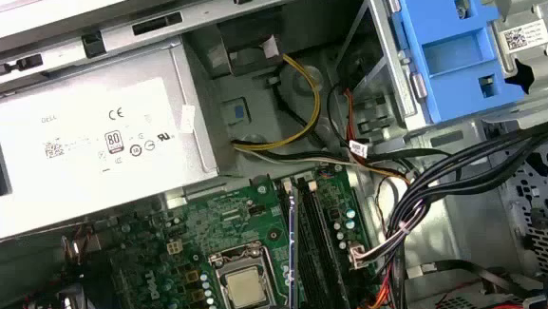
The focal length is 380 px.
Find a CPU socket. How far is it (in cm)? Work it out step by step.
Location: (242, 266)
Edges: (221, 290), (272, 273)
Size in the image = sqrt((272 - 221)^2 + (290 - 273)^2) = 54 px
Actual size ≈ 4.9 cm
Depth = focal length * actual size / size in the image = 380 * 4.9 / 54 = 34.5 cm
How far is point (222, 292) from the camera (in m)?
0.34
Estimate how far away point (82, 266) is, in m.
0.27
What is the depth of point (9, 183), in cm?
20.1
